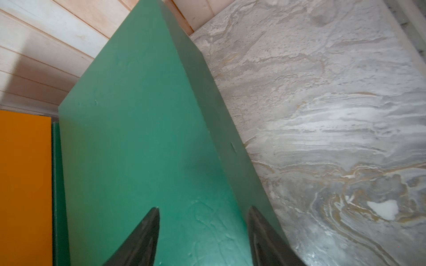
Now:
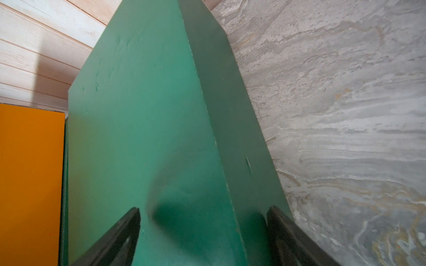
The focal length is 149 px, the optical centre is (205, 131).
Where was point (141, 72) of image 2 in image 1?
[154, 84]
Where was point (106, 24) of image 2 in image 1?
[98, 30]
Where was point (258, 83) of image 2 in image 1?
[241, 93]
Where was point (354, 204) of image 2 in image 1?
[309, 182]
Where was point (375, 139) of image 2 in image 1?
[321, 136]
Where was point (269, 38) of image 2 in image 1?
[249, 58]
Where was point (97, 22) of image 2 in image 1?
[89, 27]
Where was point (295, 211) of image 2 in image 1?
[271, 192]
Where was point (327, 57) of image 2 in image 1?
[290, 77]
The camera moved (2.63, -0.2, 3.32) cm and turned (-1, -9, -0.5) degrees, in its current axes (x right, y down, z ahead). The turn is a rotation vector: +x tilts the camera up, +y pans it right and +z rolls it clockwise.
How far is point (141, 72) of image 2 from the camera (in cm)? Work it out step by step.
Same point in image 1: (154, 84)
Lens distortion: small, but non-square pixels can throw off triangulation
Depth by eye ≈ 12.7 cm
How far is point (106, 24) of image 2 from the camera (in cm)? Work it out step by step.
Same point in image 1: (98, 30)
Lens distortion: small, but non-square pixels can throw off triangulation
Depth by eye ≈ 26.6 cm
